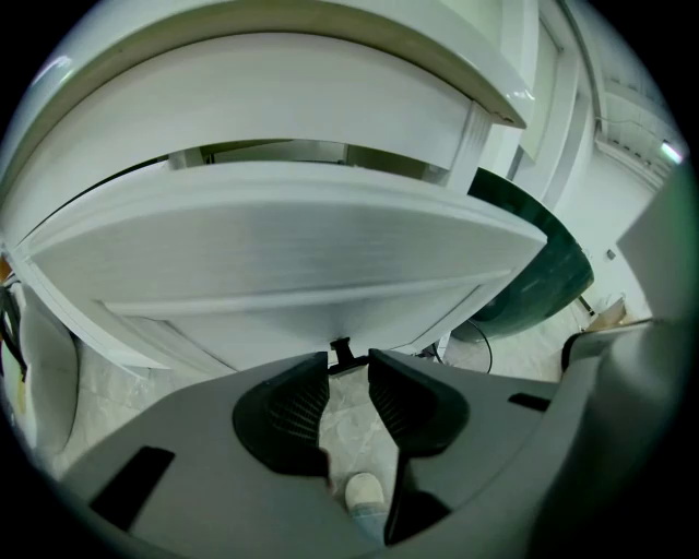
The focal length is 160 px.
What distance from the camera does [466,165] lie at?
153 mm

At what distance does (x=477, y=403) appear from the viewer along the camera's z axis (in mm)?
39

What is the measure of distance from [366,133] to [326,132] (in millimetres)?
35

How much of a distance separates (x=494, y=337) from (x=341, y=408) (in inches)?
25.53

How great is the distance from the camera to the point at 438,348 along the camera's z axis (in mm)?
515

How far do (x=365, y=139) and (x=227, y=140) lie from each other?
11.1cm

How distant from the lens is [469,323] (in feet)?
1.809

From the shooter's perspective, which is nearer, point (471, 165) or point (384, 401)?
point (384, 401)

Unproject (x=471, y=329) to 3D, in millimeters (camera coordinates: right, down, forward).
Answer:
(525, 227, 580)

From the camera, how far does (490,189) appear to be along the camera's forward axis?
25.0cm

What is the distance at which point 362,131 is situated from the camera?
0.112 meters

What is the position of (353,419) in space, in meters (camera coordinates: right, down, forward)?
(0.021, 0.468, 0.431)

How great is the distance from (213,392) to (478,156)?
310mm

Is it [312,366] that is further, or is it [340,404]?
[340,404]

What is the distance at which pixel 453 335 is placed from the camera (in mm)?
680

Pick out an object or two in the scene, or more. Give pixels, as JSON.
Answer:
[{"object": "knob", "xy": [341, 353]}]

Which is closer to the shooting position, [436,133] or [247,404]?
[247,404]

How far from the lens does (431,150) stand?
13.6 centimetres
